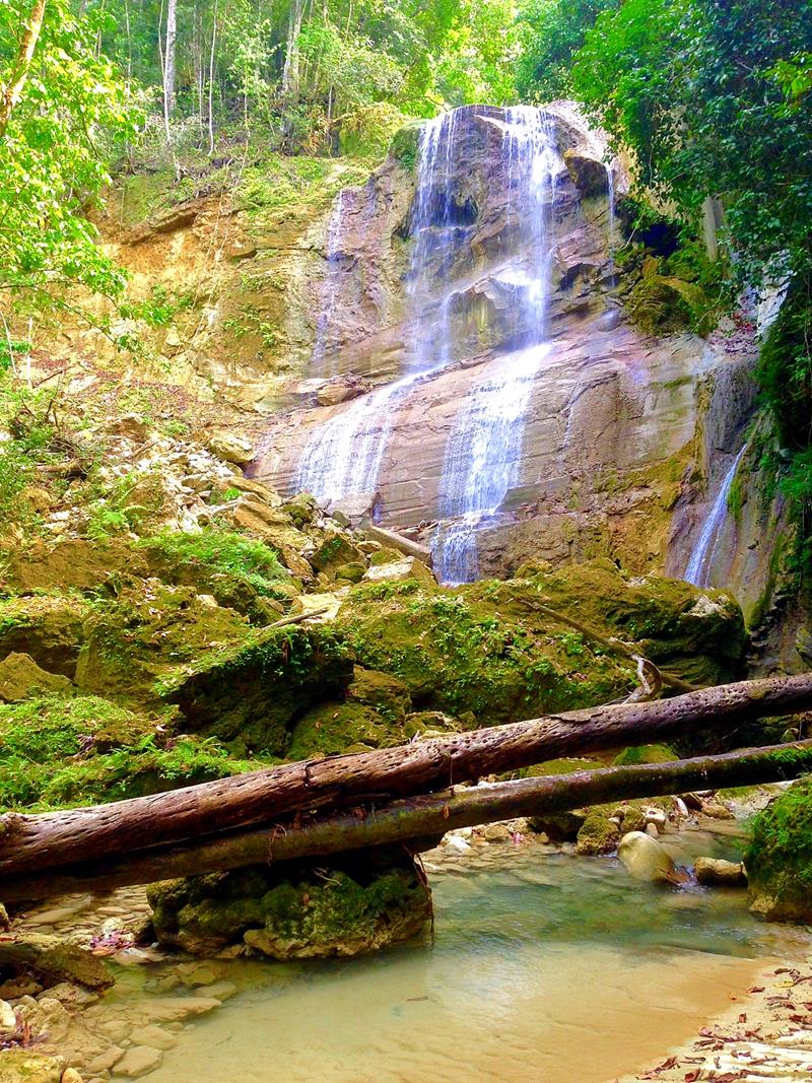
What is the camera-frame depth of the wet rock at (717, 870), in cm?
473.0
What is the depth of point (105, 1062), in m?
2.656
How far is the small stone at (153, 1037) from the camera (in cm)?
285.0
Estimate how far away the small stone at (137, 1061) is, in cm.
268.8
